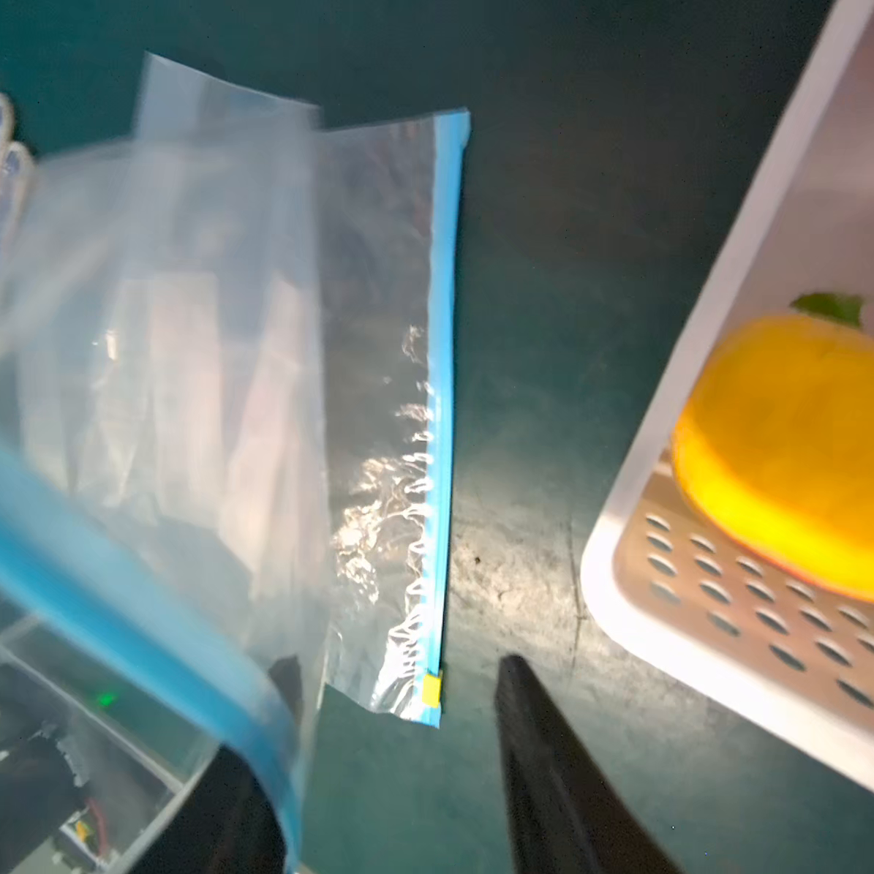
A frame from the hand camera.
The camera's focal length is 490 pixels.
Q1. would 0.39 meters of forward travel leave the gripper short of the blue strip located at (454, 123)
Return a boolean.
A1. False

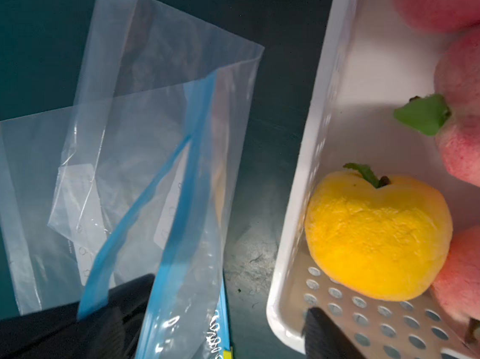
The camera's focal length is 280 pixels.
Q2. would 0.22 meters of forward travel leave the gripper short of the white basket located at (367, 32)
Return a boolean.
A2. False

